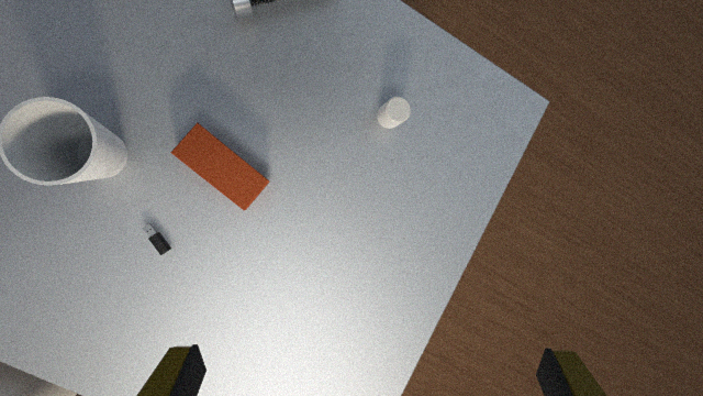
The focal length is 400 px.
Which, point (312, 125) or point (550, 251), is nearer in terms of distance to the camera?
point (312, 125)

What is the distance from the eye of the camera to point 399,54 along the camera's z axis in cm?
46.1

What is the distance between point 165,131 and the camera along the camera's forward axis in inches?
16.25

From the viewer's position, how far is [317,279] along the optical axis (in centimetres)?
44.3

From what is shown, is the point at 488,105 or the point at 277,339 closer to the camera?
the point at 277,339

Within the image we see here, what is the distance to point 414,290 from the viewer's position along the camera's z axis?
464 millimetres

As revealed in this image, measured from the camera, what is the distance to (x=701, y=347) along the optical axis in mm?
1546

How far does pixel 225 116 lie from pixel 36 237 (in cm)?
21.8

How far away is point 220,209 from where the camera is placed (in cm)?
42.3

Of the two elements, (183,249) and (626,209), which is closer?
(183,249)

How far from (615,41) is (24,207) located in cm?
179.3

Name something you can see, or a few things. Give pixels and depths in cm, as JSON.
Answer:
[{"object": "cylinder", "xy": [393, 112], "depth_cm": 42.0}, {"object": "block", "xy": [220, 166], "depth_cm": 38.9}, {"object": "cup", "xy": [58, 143], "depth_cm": 36.5}, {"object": "plug", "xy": [156, 239], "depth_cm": 40.1}]

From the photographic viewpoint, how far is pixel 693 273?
60.60 inches

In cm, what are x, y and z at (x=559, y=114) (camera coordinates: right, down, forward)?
(74.9, -29.8, 142.9)

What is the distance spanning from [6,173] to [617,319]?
5.834ft

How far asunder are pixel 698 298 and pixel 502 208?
90.6 cm

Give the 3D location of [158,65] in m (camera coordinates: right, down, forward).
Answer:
(-0.200, -0.137, 0.412)

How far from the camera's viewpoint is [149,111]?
0.410m
